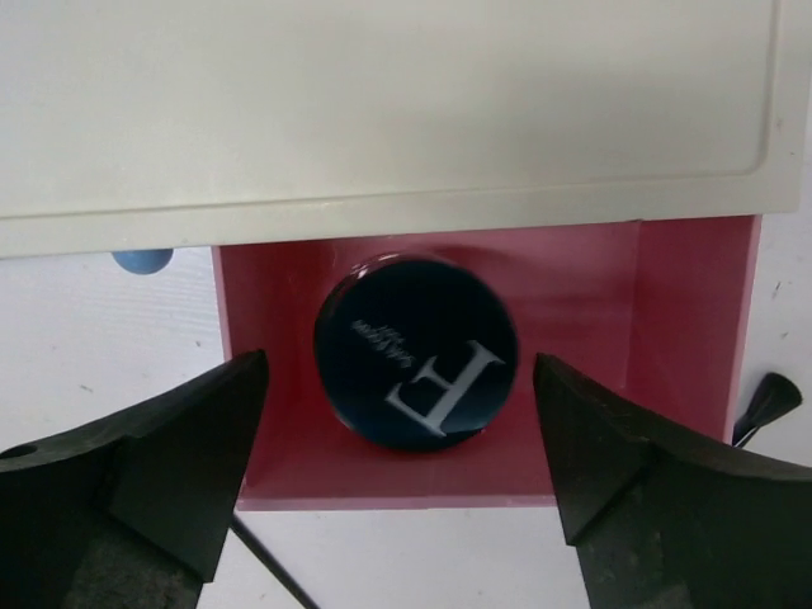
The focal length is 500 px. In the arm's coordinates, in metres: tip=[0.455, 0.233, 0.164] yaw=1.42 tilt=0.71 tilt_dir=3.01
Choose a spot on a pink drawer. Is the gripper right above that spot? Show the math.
Pink drawer: at (675, 307)
Where the gripper would land: (399, 354)
Gap right in the picture ≈ 0.101 m
Gap up in the picture ≈ 0.011 m
Picture right, in the arm's axes = (cos(yaw), sin(yaw)) = (cos(1.42), sin(1.42)) = (0.150, 0.989)
Picture up, in the arm's axes = (-sin(yaw), cos(yaw)) = (-0.989, 0.150)
Move = gap right * picture right + gap up * picture up = 0.101 * (0.150, 0.989) + 0.011 * (-0.989, 0.150) = (0.004, 0.102) m
New position = tip + move = (0.455, 0.233) + (0.004, 0.102) = (0.459, 0.335) m
Distance to move = sqrt(0.004^2 + 0.102^2) = 0.102 m
Lined up (within 0.02 m)? 0.102 >= 0.02, so no
